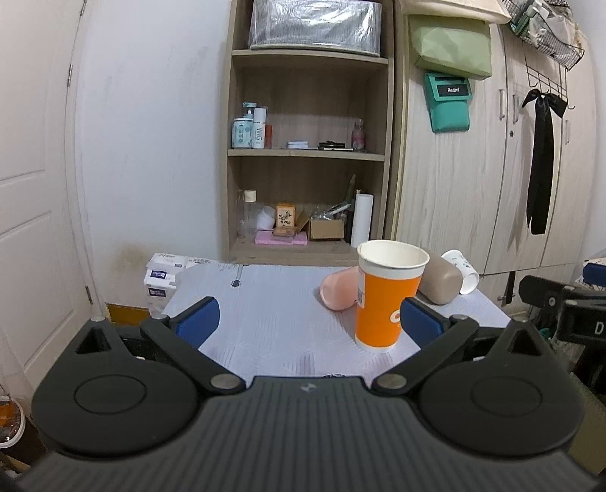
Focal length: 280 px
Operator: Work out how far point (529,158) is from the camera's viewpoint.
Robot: 29.2 inches.
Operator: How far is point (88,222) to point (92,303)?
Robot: 16.8 inches.
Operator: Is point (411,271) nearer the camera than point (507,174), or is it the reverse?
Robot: Point (411,271).
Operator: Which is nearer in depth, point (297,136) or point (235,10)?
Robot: Point (235,10).
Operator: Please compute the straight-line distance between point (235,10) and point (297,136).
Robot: 20.9 inches.
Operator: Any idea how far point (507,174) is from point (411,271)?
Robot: 30.0 inches.
